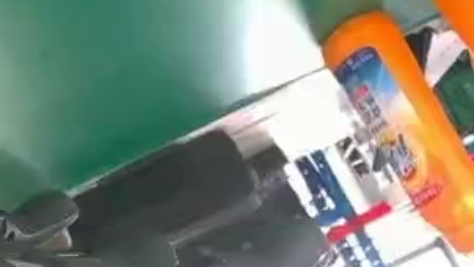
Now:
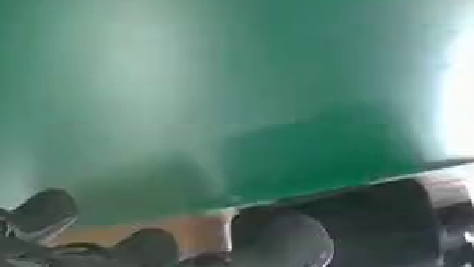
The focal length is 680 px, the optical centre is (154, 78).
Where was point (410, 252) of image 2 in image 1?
[228, 196]
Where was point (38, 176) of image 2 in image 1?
out of view
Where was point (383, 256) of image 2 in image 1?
[207, 205]
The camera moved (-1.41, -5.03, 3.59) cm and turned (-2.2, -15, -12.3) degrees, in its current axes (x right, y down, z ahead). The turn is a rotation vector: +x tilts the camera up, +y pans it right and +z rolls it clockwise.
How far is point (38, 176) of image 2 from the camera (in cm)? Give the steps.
Match in image 1: out of view, so can't triangulate
Estimated depth ≈ 68.8 cm
